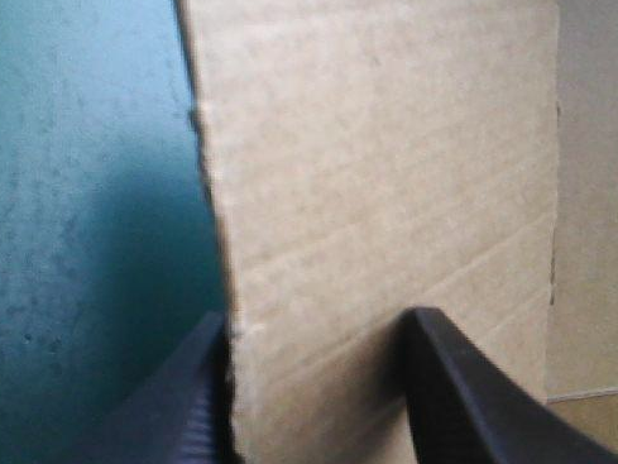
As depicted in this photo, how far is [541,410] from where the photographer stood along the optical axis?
0.271ft

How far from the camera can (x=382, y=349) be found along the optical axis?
11.4 cm

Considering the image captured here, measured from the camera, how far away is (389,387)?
0.12 meters

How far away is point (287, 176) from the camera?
0.290ft

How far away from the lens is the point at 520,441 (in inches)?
2.94

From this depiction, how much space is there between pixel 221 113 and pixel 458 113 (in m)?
0.06

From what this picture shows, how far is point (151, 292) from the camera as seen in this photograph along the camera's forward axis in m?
0.26

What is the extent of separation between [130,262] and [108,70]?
8.4 centimetres

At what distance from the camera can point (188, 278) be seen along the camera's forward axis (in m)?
0.27

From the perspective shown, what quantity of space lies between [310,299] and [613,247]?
0.504 ft

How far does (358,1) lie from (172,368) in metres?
0.06

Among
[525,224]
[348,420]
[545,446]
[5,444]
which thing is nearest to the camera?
[545,446]

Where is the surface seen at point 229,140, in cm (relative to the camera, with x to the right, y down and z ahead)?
(-1.0, -1.2, 8.0)

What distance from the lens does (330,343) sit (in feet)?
0.34

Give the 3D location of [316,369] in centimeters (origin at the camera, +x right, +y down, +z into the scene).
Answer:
(0.1, 2.2, 10.1)

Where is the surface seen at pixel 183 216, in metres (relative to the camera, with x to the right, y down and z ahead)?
(-0.054, -0.007, 0.270)

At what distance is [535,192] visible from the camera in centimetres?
16.0

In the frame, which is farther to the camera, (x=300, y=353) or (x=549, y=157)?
(x=549, y=157)

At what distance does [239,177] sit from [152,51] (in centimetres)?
21.8

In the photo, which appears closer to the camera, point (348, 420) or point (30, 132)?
point (348, 420)

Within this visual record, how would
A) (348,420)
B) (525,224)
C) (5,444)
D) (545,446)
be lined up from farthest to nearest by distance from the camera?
(5,444)
(525,224)
(348,420)
(545,446)

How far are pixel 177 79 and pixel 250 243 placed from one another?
0.700 ft

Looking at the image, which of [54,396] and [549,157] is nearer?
[549,157]
